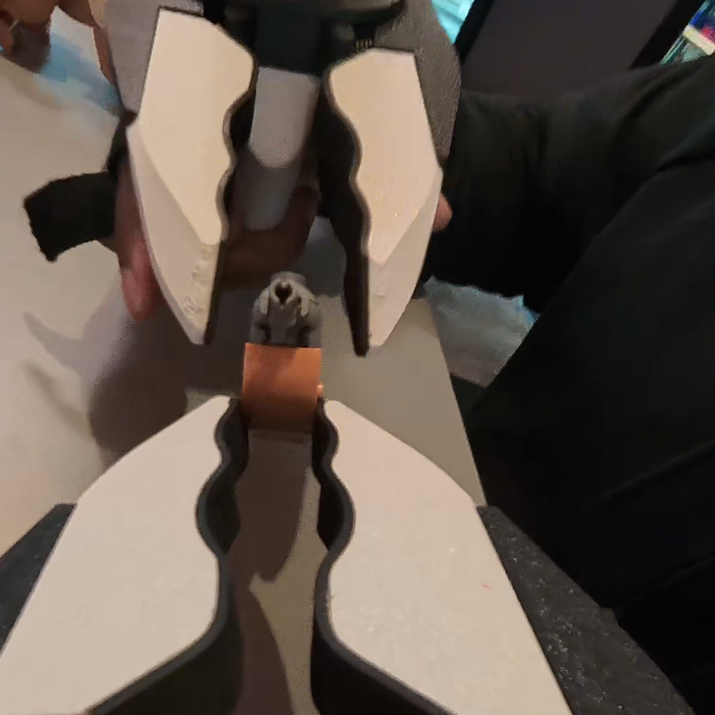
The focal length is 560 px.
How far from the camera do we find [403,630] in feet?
0.23

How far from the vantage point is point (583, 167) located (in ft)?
1.32

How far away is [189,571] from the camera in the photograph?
0.242 ft

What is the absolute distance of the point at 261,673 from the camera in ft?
0.54

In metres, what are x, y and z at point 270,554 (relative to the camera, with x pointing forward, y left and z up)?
(0.198, 0.034, -0.074)

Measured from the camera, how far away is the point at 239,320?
0.28 meters

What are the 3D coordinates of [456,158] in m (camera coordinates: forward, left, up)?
(0.381, -0.054, 0.115)

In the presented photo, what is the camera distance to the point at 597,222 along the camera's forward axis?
1.301 ft

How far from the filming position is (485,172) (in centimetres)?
39.5

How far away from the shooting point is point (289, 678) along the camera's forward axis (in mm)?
169

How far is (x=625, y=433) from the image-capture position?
26.3 cm

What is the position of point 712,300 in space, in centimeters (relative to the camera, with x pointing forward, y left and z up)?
(26.5, -14.2, 1.9)
